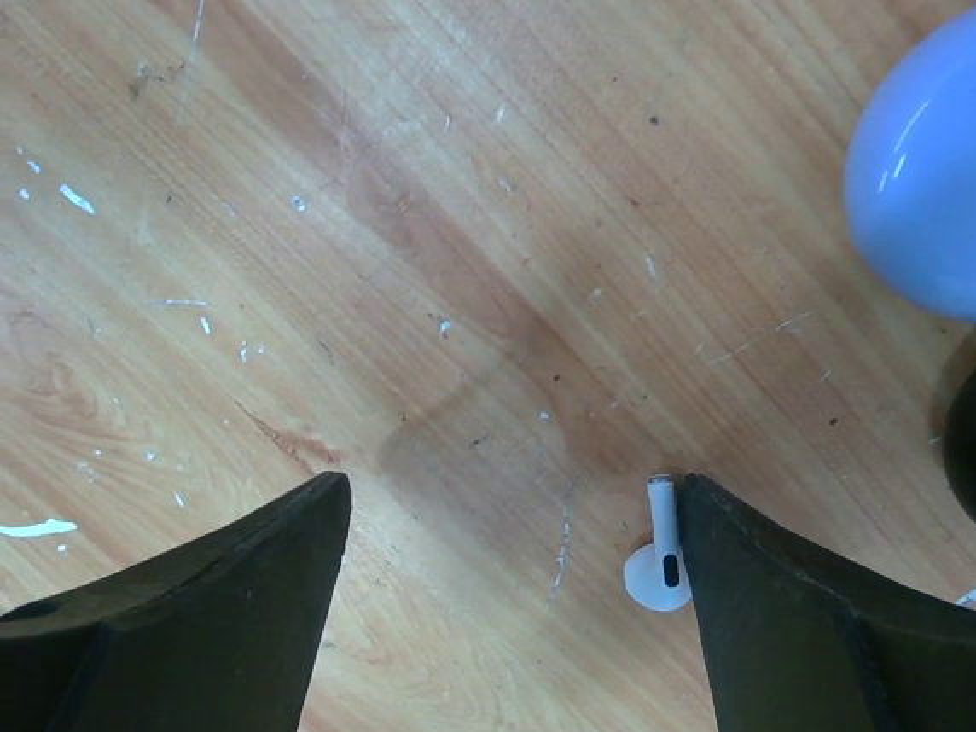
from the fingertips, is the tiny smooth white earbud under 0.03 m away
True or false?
false

